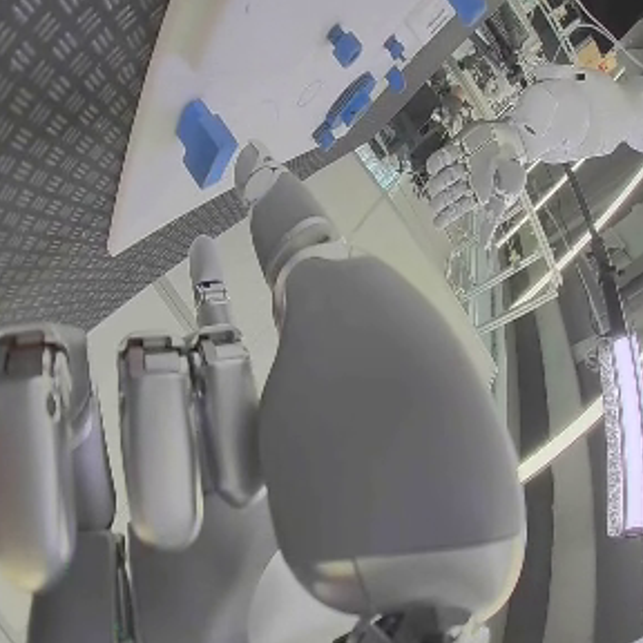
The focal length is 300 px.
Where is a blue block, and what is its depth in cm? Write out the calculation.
Location: (208, 146)
Endpoints: (183, 155), (225, 127)
Size in the image = sqrt((225 - 183)^2 + (155 - 127)^2) = 50 px
Real size: about 2.1 cm
Depth = focal length * real size / size in the image = 300 * 2.1 / 50 = 12.6 cm
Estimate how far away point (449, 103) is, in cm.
157.6
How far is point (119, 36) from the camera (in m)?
0.070
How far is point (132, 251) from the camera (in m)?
0.199
